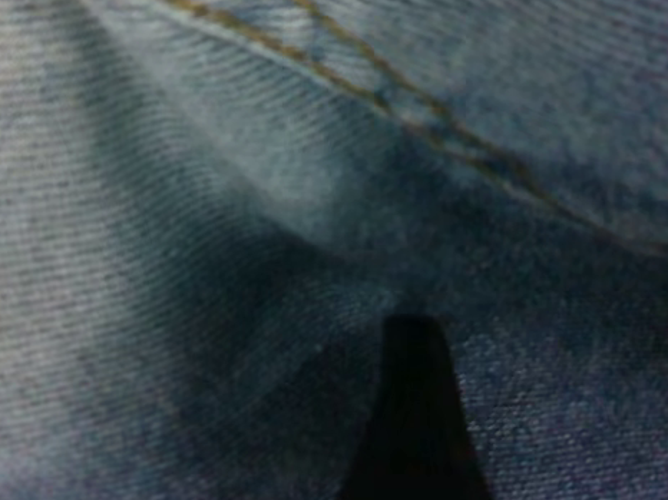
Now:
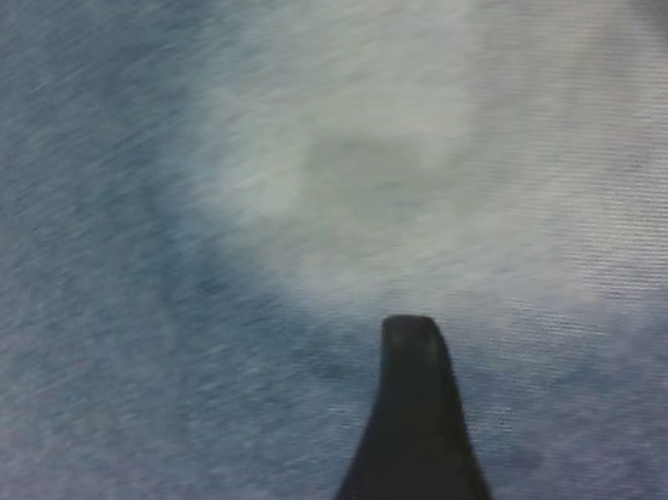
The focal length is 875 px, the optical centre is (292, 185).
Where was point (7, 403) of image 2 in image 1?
out of view
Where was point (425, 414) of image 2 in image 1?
on the gripper
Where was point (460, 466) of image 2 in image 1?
on the gripper
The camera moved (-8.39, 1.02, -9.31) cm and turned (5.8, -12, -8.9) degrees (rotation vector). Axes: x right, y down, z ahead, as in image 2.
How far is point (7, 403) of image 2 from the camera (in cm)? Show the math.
Same point in image 1: out of view, so can't triangulate
Estimated depth ≈ 24.2 cm
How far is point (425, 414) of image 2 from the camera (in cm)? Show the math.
Same point in image 1: it moves with the camera, so can't triangulate
Estimated depth ≈ 9.7 cm
